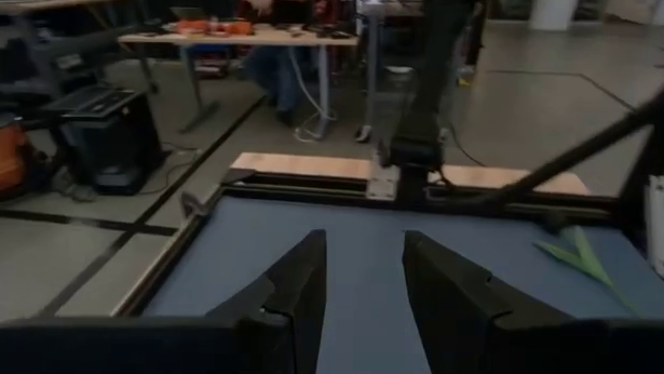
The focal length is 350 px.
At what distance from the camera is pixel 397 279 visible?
0.512 metres

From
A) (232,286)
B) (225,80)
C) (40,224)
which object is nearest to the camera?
(232,286)

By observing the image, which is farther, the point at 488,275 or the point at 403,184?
the point at 403,184

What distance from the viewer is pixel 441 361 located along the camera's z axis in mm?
79

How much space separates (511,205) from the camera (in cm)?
63.2

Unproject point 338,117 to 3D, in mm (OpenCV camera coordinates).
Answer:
(62, -647, 3259)

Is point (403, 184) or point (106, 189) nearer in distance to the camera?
point (403, 184)

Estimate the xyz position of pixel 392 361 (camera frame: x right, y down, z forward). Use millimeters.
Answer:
(71, 205, 407)

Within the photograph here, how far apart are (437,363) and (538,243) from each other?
0.575 metres

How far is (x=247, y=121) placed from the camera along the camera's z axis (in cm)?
323.2

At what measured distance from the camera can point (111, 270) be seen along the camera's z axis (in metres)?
1.719

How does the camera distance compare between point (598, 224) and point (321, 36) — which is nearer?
point (598, 224)

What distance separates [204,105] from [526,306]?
12.771 feet

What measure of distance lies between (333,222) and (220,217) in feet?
0.680

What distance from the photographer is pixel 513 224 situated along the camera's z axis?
611 mm

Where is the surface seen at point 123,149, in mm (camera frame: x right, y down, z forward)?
(-1298, -232, 2188)

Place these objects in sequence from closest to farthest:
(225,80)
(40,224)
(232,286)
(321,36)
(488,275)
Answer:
(488,275) < (232,286) < (40,224) < (321,36) < (225,80)

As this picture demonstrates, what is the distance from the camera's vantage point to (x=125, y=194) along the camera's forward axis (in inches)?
90.21

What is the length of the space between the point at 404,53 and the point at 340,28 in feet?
1.919

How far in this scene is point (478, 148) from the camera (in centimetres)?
273.1

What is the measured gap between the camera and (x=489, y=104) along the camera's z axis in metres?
3.541

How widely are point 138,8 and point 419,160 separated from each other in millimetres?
4056

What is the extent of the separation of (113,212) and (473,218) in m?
2.179
